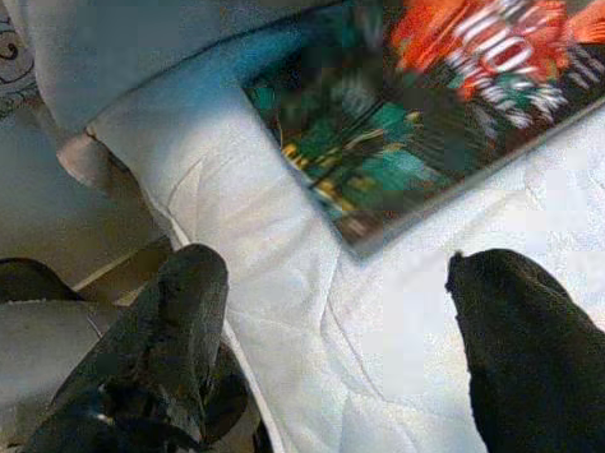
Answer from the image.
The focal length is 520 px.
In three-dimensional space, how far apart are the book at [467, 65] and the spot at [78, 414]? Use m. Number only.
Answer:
0.276
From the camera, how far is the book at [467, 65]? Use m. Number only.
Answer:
0.285
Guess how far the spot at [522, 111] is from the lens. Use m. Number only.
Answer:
0.264
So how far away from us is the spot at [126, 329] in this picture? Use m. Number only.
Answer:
0.073
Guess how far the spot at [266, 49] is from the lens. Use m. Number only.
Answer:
0.346
